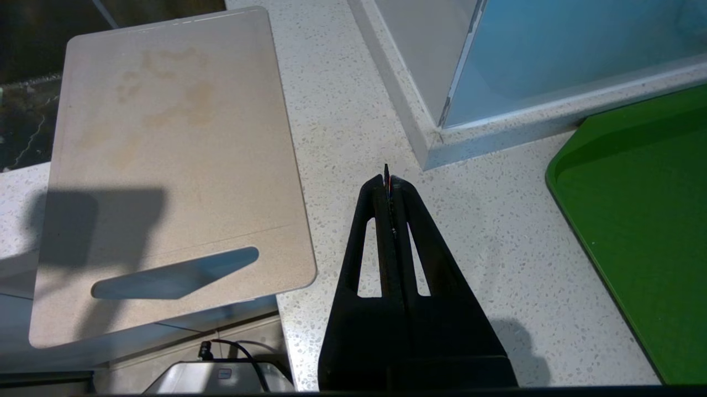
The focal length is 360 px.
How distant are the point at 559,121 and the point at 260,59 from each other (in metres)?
0.344

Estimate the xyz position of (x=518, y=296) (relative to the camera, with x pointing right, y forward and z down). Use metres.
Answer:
(0.143, 0.309, 0.087)

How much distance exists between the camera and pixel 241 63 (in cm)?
42.3

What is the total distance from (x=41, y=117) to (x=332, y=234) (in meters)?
0.723

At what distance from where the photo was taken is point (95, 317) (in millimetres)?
295

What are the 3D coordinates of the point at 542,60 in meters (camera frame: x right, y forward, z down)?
(0.156, 0.295, -0.115)

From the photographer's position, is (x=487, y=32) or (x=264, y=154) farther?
(x=264, y=154)

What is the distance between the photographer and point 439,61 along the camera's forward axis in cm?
29.7

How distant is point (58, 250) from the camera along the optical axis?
318 millimetres

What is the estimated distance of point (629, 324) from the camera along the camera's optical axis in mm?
296

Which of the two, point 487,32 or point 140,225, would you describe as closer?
point 487,32

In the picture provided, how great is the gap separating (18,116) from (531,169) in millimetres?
916

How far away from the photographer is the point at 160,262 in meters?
0.315

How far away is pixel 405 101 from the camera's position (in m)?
0.358

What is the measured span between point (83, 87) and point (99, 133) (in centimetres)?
7.5

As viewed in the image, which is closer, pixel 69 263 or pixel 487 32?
pixel 487 32

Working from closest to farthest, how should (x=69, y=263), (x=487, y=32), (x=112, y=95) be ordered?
(x=487, y=32)
(x=69, y=263)
(x=112, y=95)

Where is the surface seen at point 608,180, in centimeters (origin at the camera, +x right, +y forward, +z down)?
(25.8, 35.8, -1.8)

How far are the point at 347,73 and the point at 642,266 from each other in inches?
14.13

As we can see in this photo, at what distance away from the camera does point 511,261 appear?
0.323 metres

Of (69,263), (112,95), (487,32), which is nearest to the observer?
(487,32)

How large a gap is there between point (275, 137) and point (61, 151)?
0.728 feet

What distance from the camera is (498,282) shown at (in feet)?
1.032
